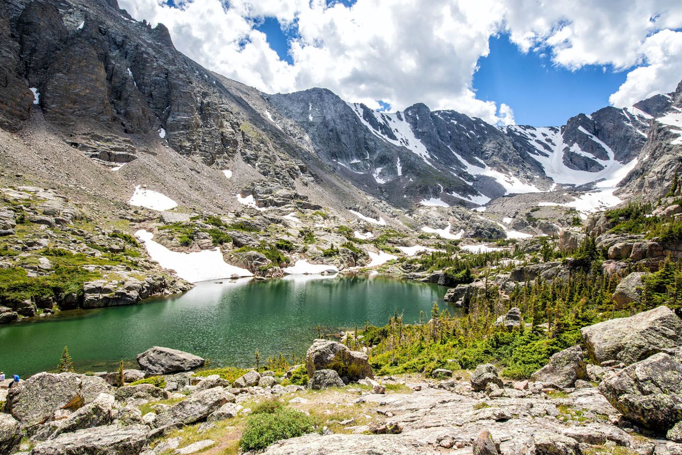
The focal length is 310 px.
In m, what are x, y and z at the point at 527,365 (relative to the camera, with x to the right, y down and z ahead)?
(11.25, 8.34, 18.69)

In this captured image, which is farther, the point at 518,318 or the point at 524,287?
the point at 524,287

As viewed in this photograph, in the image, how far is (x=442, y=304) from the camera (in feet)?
234

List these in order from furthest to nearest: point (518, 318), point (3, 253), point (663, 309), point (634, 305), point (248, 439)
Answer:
point (3, 253), point (518, 318), point (634, 305), point (663, 309), point (248, 439)

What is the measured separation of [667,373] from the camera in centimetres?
839

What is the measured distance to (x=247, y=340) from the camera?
3884 cm

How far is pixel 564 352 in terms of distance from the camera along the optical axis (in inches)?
615

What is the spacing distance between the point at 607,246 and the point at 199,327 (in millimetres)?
62620

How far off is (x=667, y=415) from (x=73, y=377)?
20875mm

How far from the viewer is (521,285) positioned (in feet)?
191

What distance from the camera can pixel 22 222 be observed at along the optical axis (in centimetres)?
6333

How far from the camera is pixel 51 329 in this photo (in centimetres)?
3994

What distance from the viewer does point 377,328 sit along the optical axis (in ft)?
140

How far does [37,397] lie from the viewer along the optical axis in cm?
1274

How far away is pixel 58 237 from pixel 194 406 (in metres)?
71.6

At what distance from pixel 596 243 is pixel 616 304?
3379 cm

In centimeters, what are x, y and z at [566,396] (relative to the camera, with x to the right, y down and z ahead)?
(888, 665, 1217)

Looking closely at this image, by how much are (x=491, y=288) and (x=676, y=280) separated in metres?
42.7

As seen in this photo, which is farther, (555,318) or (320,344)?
(555,318)

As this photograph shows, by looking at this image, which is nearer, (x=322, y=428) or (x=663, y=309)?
(x=322, y=428)

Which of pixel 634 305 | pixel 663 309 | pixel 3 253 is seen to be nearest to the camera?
pixel 663 309

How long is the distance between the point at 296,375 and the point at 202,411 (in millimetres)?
8541

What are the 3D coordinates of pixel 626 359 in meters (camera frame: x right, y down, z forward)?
(11.84, 5.47, 12.80)
